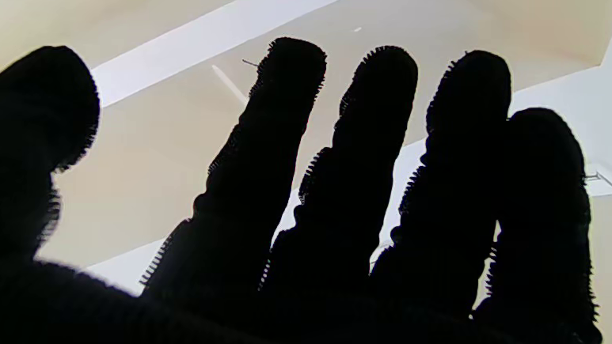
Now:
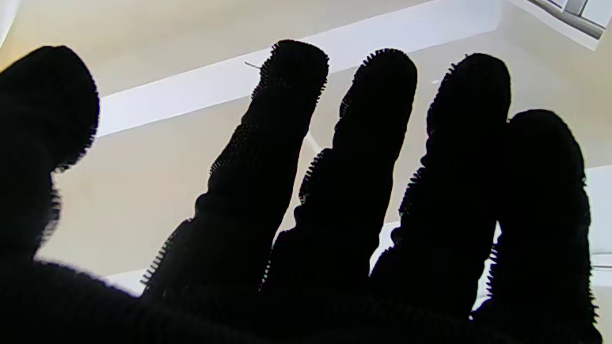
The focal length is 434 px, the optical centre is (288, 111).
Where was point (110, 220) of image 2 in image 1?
[68, 217]
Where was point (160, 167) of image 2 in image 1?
[108, 156]
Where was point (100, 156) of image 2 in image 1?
hidden
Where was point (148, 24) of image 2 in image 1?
[71, 15]
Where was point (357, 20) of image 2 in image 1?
out of view
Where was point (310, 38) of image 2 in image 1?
[232, 4]
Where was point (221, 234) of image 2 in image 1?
on the gripper
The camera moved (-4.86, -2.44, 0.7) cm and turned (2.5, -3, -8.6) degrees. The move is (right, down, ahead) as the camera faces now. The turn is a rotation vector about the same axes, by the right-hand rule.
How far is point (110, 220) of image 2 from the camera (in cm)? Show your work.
Same point in image 1: (68, 217)
Lens distortion: small
Corrected for the turn = (68, 217) rotated by (-2.5, 3, 8.6) degrees = (79, 202)
Shift in x = 79 - 110 = -31 px
Pixels from centre = 79 - 288 = -209 px
Depth = (focal length * move right - pixels from centre * move ahead) / shift = (434 * (-4.86) - (-209) * 0.7) / (-31) = (-2109.24 - (-146.3)) / (-31) = -1962.94 / (-31) = 63.3 cm
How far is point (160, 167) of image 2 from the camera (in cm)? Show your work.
Same point in image 1: (108, 156)
Lens distortion: small
Corrected for the turn = (108, 156) rotated by (-2.5, 3, 8.6) degrees = (127, 149)
Shift in x = 127 - 160 = -33 px
Pixels from centre = 127 - 288 = -161 px
Depth = (focal length * move right - pixels from centre * move ahead) / shift = (434 * (-4.86) - (-161) * 0.7) / (-33) = (-2109.24 - (-112.7)) / (-33) = -1996.54 / (-33) = 60.5 cm
